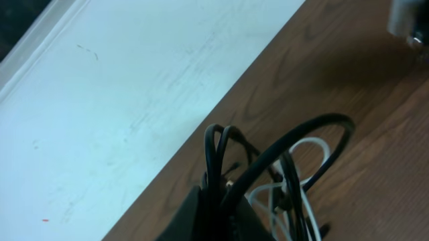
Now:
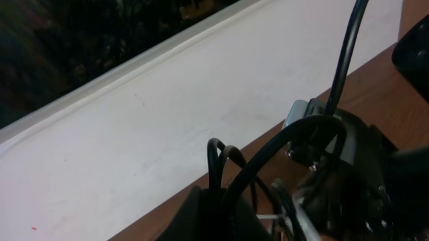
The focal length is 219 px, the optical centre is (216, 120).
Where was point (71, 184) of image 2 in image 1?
[58, 170]
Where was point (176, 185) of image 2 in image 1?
[177, 138]
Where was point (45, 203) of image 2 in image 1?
[42, 196]
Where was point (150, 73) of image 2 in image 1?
[84, 10]
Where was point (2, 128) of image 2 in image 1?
out of view
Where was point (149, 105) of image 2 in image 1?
[104, 55]
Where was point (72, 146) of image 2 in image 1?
[34, 131]
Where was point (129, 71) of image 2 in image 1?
[55, 16]
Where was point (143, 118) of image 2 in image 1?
[104, 74]
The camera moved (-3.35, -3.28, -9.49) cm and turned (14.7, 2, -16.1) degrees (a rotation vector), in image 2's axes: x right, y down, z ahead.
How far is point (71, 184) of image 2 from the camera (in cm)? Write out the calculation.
Match in image 1: (58, 170)
Lens distortion: small
Corrected for the turn = (58, 170) rotated by (-14.7, -2, 16.1) degrees = (18, 182)
Disparity in x = 18 - 71 = -53 px
Pixels from centre = 18 - 216 = -198 px
Depth = (focal length * move right - pixels from centre * move ahead) / disparity = (219 * (-3.35) - (-198) * (-9.49)) / (-53) = (-733.65 - 1879.02) / (-53) = -2612.67 / (-53) = 49.3 cm
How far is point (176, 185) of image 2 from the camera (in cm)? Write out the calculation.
Match in image 1: (177, 138)
Lens distortion: small
Corrected for the turn = (177, 138) rotated by (-14.7, -2, 16.1) degrees = (155, 183)
Disparity in x = 155 - 176 = -21 px
Pixels from centre = 155 - 216 = -61 px
Depth = (focal length * move right - pixels from centre * move ahead) / disparity = (219 * (-3.35) - (-61) * (-9.49)) / (-21) = (-733.65 - 578.89) / (-21) = -1312.54 / (-21) = 62.5 cm
